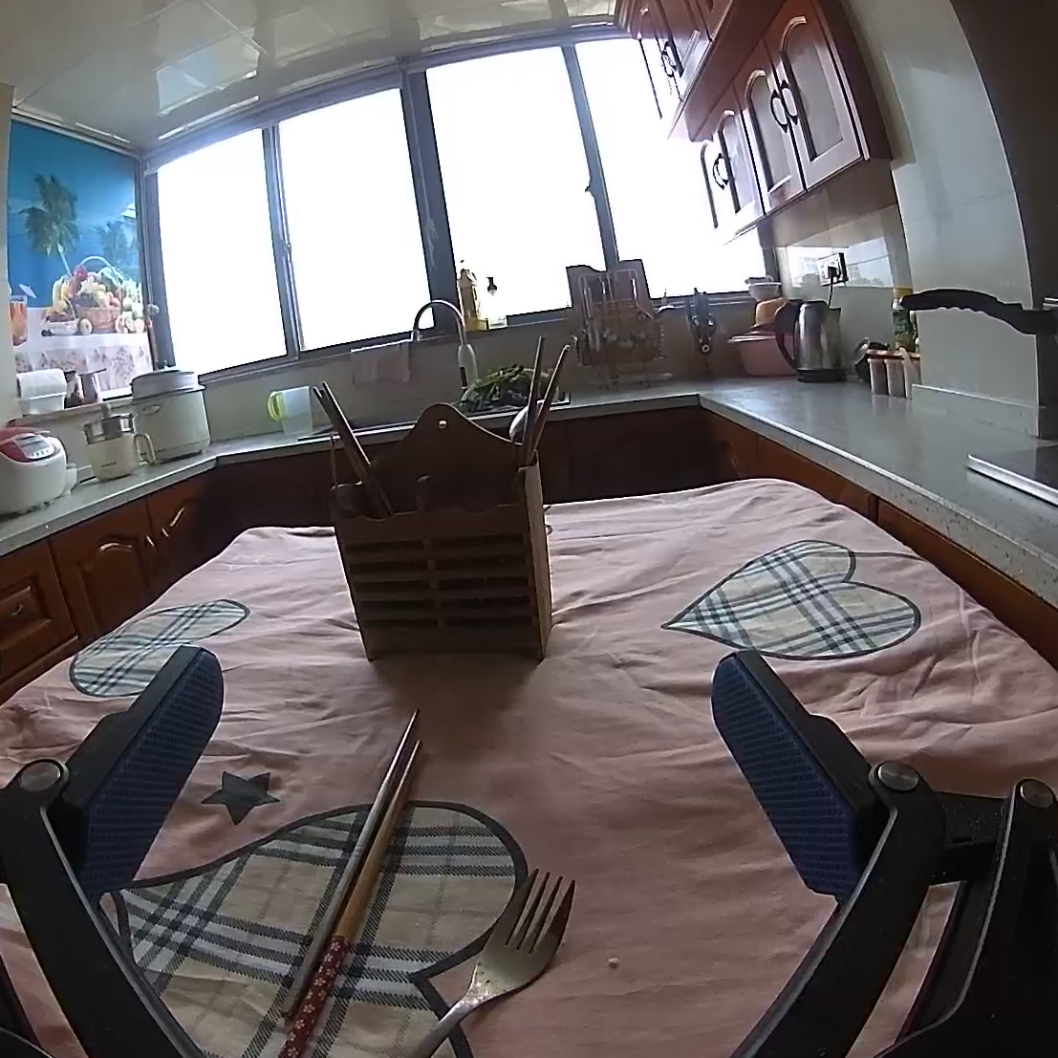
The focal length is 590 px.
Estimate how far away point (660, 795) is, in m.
0.24
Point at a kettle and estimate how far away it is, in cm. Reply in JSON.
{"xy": [814, 348], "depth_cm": 135.9}
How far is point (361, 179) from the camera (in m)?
2.20
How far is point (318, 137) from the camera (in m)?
2.19
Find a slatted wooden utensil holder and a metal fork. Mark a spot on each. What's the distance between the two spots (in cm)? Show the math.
Slatted wooden utensil holder: at (448, 572), depth ≈ 41.3 cm
Metal fork: at (523, 939), depth ≈ 17.8 cm
Difference in the image plane ≈ 11.8 cm
Depth difference = 41.3 - 17.8 = 23.5 cm
Total distance = √(difference in the image plane² + depth difference²) = √(11.8² + 23.5²) = 26.3 cm
